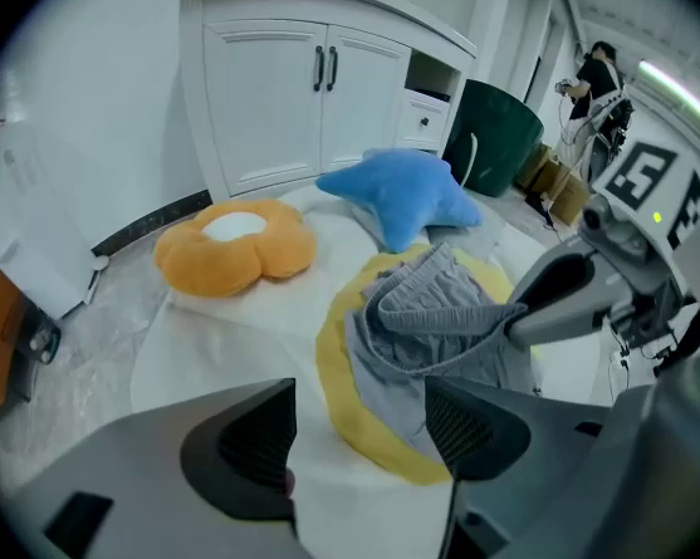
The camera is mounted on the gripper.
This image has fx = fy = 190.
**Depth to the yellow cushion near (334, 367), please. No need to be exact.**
0.21 m.

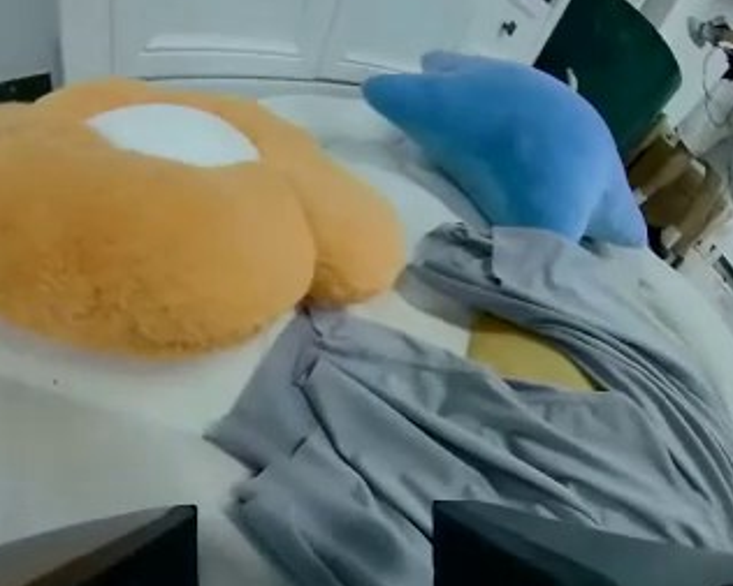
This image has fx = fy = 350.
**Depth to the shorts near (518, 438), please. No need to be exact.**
0.18 m.

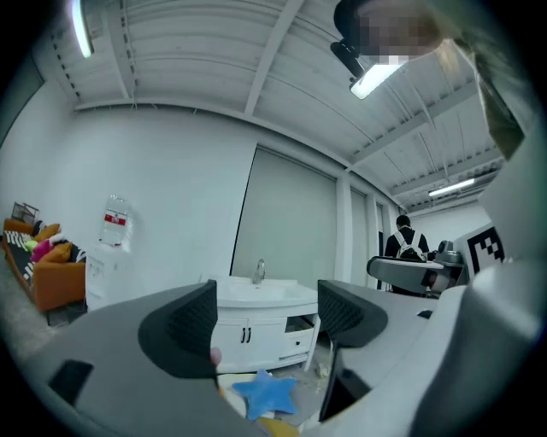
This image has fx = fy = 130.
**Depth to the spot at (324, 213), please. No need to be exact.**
1.95 m.

